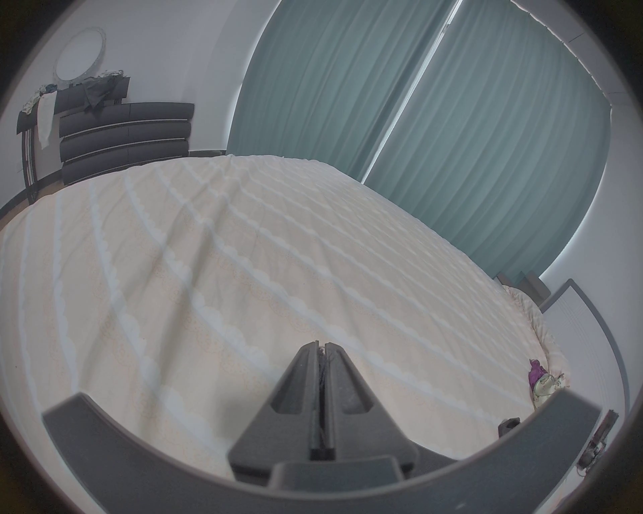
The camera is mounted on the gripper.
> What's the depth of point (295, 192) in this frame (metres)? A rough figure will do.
0.45 m
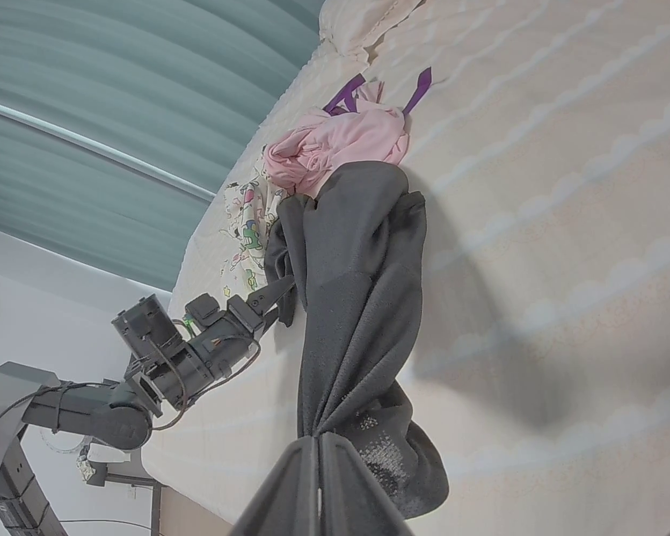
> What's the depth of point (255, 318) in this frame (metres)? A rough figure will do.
0.31 m
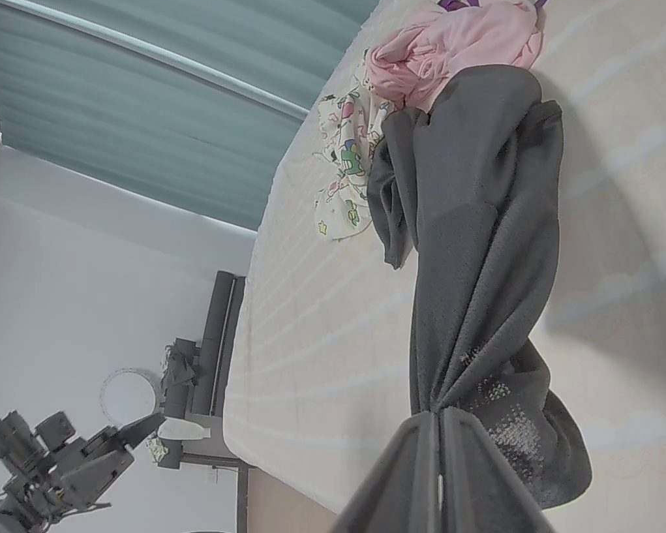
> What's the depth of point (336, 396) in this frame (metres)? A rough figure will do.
0.47 m
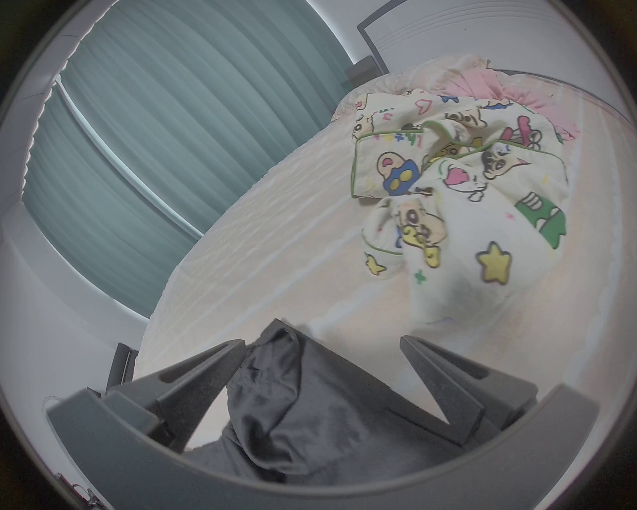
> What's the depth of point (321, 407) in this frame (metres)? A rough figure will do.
0.10 m
